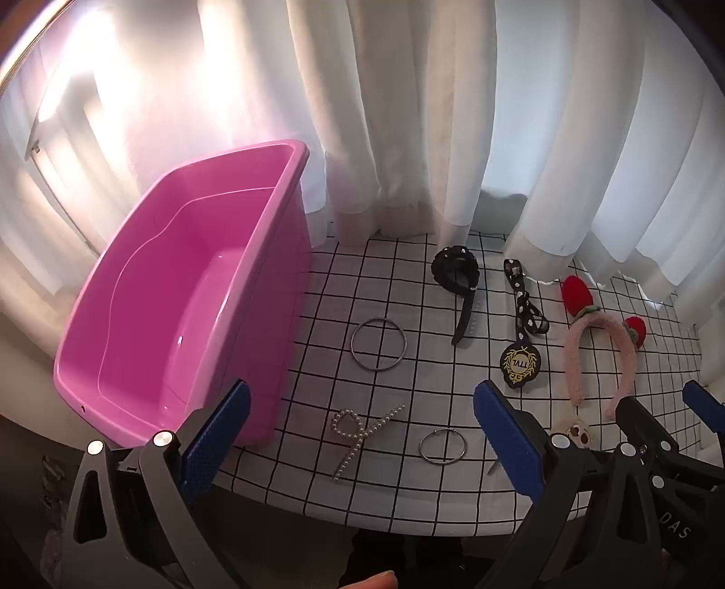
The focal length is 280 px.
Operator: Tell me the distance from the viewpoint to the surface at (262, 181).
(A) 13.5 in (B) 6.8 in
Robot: (A)
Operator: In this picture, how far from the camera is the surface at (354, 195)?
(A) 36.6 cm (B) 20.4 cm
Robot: (A)
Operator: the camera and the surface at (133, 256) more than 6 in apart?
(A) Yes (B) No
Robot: (A)
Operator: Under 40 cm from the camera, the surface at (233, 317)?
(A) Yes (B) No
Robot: (A)
